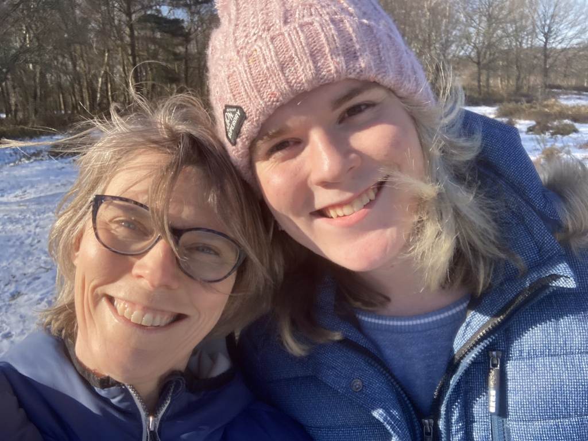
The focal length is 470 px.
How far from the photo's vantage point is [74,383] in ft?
4.85

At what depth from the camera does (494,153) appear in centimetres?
175

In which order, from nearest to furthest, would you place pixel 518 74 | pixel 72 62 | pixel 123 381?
pixel 123 381 < pixel 72 62 < pixel 518 74

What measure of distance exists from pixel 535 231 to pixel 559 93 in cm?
3271

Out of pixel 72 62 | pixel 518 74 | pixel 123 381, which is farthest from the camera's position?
pixel 518 74

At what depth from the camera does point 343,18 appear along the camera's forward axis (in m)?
1.55

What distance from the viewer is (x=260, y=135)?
158 centimetres

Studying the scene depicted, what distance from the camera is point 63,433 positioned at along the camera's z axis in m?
1.42

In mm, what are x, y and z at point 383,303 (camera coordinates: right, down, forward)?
(349, 323, 1842)

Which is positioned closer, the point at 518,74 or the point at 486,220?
the point at 486,220

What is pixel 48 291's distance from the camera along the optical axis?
16.7ft

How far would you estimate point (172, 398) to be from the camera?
5.24 feet

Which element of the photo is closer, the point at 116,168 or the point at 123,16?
the point at 116,168

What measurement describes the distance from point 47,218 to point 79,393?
7.05 meters

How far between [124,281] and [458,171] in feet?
4.09

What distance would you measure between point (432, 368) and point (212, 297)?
33.3 inches

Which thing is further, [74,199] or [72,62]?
[72,62]

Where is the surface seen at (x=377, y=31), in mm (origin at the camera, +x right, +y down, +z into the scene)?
(282, -638, 1593)

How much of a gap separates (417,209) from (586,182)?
692 mm

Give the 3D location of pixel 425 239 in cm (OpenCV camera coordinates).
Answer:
(46, 7, 164)

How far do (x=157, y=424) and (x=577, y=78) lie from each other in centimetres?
4203

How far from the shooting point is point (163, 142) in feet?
5.24

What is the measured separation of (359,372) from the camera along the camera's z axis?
5.52ft
